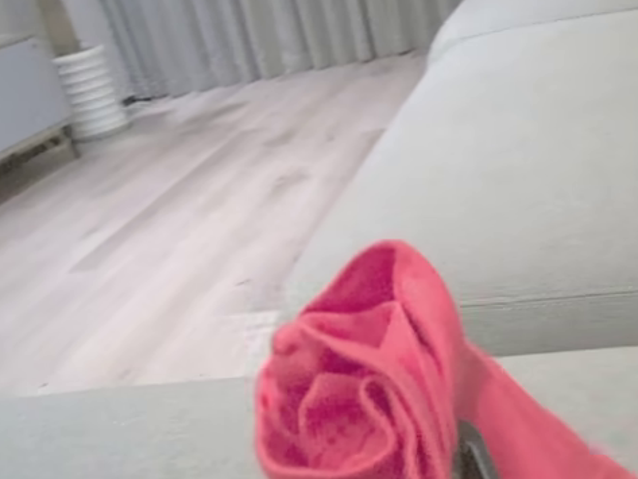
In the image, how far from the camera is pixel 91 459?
0.375 m

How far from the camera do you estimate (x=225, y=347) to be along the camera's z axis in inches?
49.24

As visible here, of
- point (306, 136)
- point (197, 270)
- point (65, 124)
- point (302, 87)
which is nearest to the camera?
point (197, 270)

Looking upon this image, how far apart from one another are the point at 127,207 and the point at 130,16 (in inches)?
78.89

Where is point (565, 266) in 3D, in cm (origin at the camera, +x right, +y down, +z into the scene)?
(19.0, 1.8, 50.2)

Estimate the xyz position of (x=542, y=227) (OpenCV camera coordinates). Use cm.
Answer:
(18.4, -1.2, 54.4)

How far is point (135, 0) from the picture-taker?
390.5 centimetres

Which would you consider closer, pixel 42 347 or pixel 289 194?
pixel 42 347

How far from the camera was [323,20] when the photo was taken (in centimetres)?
366.9

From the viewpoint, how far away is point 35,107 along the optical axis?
2.906m

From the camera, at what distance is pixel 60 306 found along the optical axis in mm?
1644

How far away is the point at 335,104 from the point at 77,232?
1197mm

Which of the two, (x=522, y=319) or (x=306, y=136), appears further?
(x=306, y=136)

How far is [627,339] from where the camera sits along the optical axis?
0.461 metres

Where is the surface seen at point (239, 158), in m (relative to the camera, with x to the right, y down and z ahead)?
(-0.266, -0.267, 2.481)

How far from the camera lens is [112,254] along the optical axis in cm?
189.0

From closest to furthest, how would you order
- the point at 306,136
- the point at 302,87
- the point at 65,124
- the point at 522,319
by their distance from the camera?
the point at 522,319, the point at 306,136, the point at 65,124, the point at 302,87

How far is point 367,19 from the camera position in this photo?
3.598 metres

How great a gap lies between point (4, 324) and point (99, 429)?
1.362 meters

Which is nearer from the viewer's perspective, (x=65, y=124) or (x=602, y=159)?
(x=602, y=159)

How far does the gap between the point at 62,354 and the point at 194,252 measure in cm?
43.5

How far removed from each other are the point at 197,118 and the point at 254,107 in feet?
0.963

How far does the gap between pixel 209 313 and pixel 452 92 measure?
68.6 centimetres
